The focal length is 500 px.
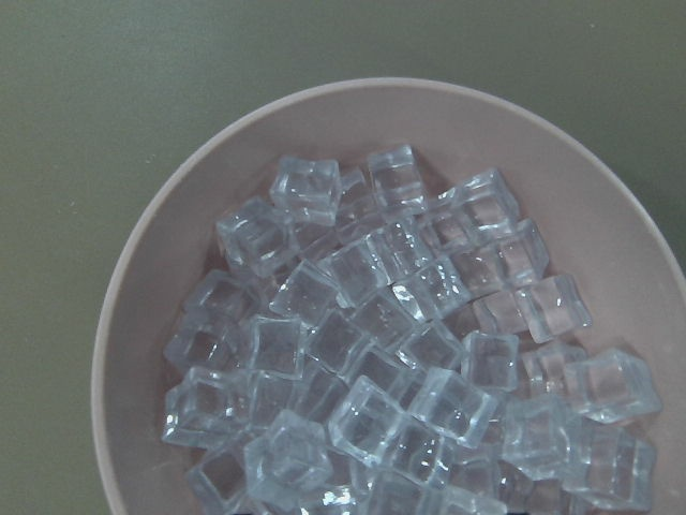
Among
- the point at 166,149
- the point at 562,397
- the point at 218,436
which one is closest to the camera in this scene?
the point at 218,436

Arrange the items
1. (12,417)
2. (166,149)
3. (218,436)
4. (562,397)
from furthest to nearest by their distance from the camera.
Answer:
(166,149) → (12,417) → (562,397) → (218,436)

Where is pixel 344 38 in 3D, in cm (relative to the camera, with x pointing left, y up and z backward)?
(-0.1, 13.4, -30.0)

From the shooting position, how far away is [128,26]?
283 mm

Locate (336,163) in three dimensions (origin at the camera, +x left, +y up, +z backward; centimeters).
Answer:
(0.3, 3.9, -20.1)

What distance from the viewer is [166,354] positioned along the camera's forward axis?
184 millimetres

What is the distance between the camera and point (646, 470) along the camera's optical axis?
0.181 m

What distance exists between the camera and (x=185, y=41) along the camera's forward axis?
0.286 meters

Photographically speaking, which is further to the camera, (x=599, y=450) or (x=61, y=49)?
(x=61, y=49)

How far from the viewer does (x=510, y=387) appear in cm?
20.8

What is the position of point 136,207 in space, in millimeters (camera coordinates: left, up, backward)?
(107, 27, -257)

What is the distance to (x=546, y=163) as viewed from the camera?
19.5 centimetres

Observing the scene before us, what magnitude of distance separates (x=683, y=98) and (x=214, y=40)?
0.299 metres

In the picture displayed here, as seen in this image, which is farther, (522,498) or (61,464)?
(61,464)

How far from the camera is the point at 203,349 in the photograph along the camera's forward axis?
189mm

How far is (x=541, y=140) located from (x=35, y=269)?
236 mm

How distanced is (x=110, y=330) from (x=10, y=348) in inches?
4.86

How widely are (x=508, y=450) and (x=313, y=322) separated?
90 millimetres

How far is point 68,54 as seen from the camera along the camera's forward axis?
274 millimetres

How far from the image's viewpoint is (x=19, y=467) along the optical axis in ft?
0.720

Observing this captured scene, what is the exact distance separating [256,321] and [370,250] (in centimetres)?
5.7

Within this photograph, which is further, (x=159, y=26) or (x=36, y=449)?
(x=159, y=26)

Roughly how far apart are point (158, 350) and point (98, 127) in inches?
5.82
